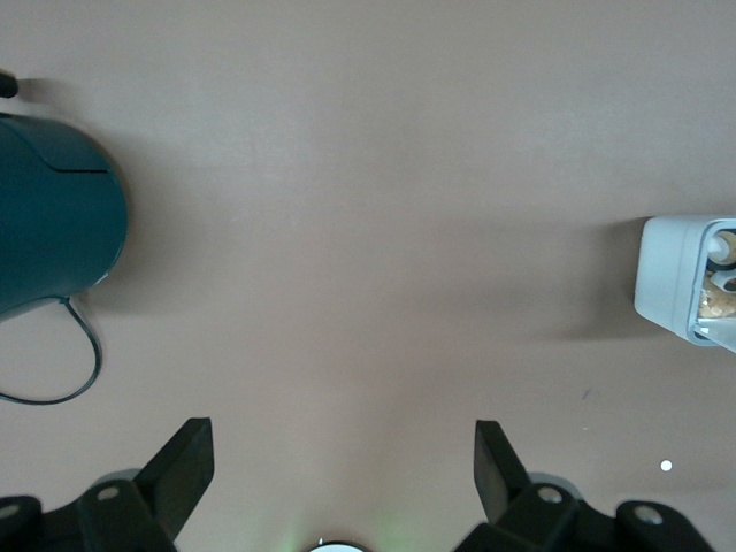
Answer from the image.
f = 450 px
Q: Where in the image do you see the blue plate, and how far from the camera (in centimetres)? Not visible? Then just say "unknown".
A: unknown
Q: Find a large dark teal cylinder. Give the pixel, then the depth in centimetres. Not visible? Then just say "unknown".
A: (52, 230), 43.9 cm
